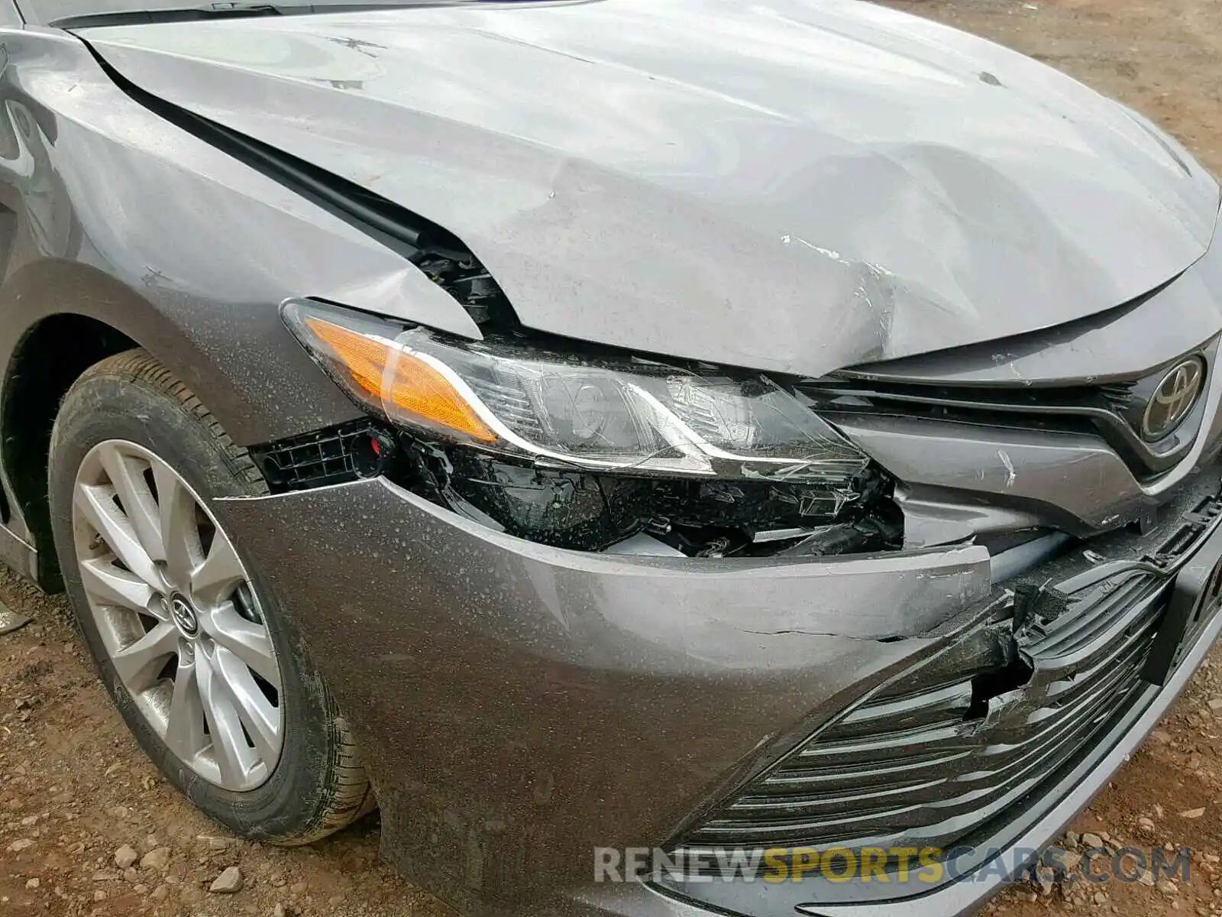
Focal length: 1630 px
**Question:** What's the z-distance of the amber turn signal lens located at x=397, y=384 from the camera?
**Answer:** 156.9 centimetres.

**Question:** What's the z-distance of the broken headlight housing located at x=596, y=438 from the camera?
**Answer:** 156.6 centimetres.

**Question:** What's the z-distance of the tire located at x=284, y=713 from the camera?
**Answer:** 181.4 centimetres.

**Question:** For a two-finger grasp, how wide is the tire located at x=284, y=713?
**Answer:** 21.9 centimetres.

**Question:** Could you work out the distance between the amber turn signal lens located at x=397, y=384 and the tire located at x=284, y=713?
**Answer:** 45.9 centimetres.

